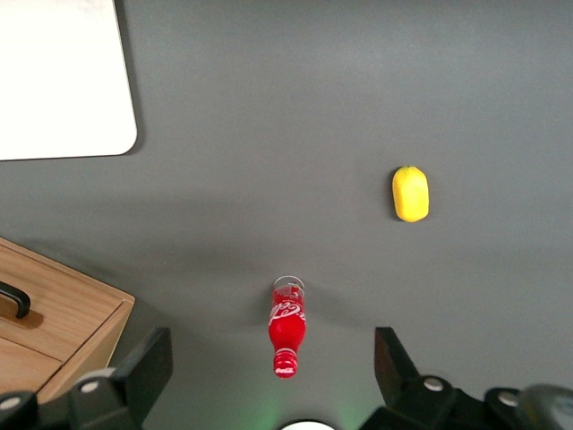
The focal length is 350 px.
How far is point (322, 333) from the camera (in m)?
0.60
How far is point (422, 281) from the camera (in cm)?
56.6
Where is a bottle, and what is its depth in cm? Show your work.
Pixel: (287, 322)
Endpoints: (269, 327), (305, 327)
Size in pixels = 305 - 269 = 36 px
Physical size ~ 4.9 cm
Distance = focal length * physical size / size in pixels = 350 * 4.9 / 36 = 47.6 cm
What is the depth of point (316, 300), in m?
0.58
